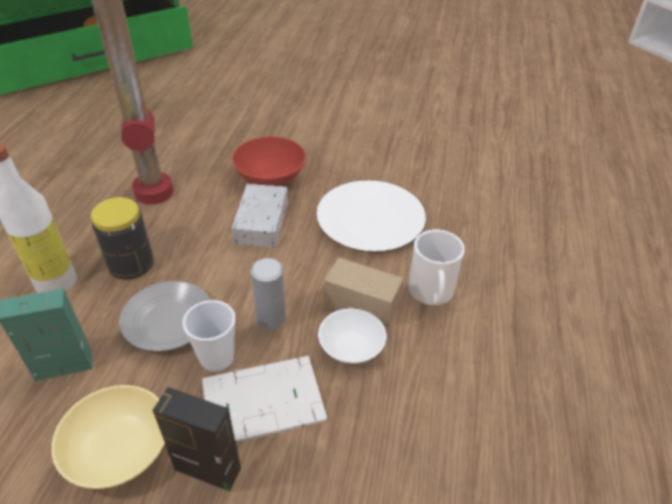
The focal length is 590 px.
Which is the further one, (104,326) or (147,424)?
(104,326)

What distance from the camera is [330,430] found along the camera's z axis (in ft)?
2.956

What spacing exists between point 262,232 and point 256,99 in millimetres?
603

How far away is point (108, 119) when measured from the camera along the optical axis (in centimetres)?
154.0

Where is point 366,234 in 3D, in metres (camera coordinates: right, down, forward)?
(0.062, -0.037, 1.226)

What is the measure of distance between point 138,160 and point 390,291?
1.993 ft

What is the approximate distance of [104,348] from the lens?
3.294ft

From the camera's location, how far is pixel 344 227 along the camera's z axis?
124.0cm

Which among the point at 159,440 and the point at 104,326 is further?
the point at 104,326

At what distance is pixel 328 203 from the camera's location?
128.0cm

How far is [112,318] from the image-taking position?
105.4 cm

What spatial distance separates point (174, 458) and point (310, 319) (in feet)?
1.140

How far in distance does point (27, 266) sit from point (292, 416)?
0.551 metres

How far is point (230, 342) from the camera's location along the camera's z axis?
93.7 centimetres

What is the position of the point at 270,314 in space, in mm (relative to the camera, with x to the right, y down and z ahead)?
(-114, 107, 1005)

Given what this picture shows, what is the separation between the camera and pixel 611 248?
1.214 meters
